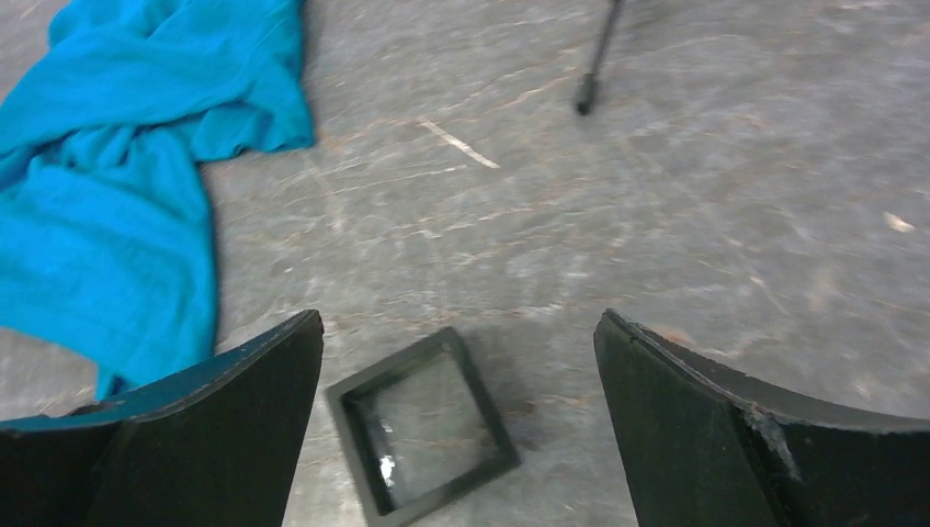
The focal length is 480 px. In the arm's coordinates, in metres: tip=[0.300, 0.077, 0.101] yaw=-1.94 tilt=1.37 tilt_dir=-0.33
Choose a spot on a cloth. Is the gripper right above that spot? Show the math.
Cloth: pixel (159, 90)
Going straight down, the gripper lands at: (499, 384)
Gap right in the image ≈ -0.233 m
Gap up in the image ≈ 0.213 m
Image right, in the arm's axes = (cos(yaw), sin(yaw)) = (cos(-1.94), sin(-1.94)) = (-0.361, -0.933)
Image up, in the arm's axes = (-sin(yaw), cos(yaw)) = (0.933, -0.361)
Move = gap right × image right + gap up × image up = -0.233 × (-0.361, -0.933) + 0.213 × (0.933, -0.361) = (0.283, 0.140) m
Goal = tip + move = (0.300, 0.077) + (0.283, 0.140) = (0.583, 0.217) m
Distance to move = √(0.283² + 0.140²) = 0.316 m
Lined up (within 0.02 m)? 0.316 ≥ 0.02, so no
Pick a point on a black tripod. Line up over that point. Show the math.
Black tripod: pixel (586, 96)
Going straight down, the gripper lands at: (499, 384)
Gap right in the image ≈ 0.060 m
Gap up in the image ≈ 0.161 m
Image right, in the arm's axes = (cos(yaw), sin(yaw)) = (cos(-1.94), sin(-1.94)) = (-0.361, -0.933)
Image up, in the arm's axes = (-sin(yaw), cos(yaw)) = (0.933, -0.361)
Move = gap right × image right + gap up × image up = 0.060 × (-0.361, -0.933) + 0.161 × (0.933, -0.361) = (0.129, -0.114) m
Goal = tip + move = (0.300, 0.077) + (0.129, -0.114) = (0.429, -0.037) m
Distance to move = √(0.129² + (-0.114)²) = 0.172 m
Lined up before moving (within 0.02 m)? 0.172 ≥ 0.02, so no
